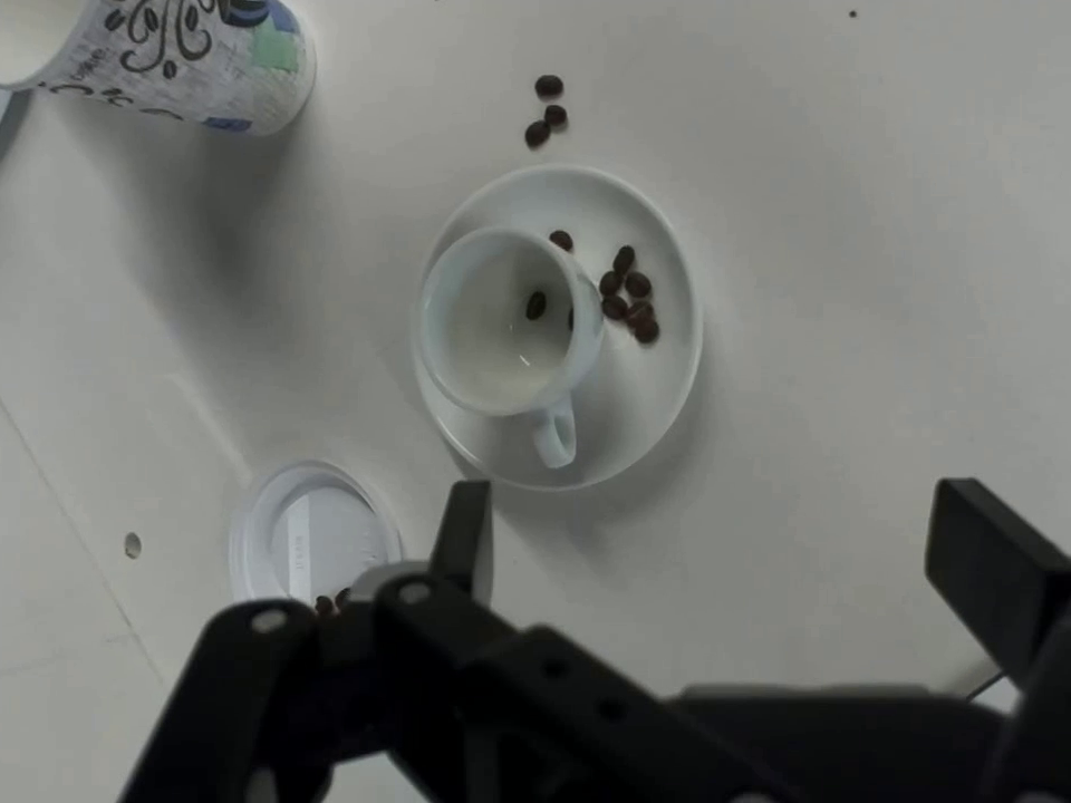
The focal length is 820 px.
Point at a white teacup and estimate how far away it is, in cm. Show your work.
Pixel: (508, 364)
Edges: (418, 321), (595, 363)
Span in the image = sqrt((595 - 418)**2 + (363 - 321)**2) = 182 px
Actual span ~ 6.8 cm
Distance from the camera = focal length * actual span / span in the image = 820 * 6.8 / 182 = 30.6 cm
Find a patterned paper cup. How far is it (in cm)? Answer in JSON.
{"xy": [201, 63], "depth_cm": 31.1}
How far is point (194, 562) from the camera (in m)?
0.419
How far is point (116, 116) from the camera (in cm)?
43.2
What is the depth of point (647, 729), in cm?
8.2
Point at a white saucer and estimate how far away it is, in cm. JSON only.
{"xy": [558, 196], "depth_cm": 31.2}
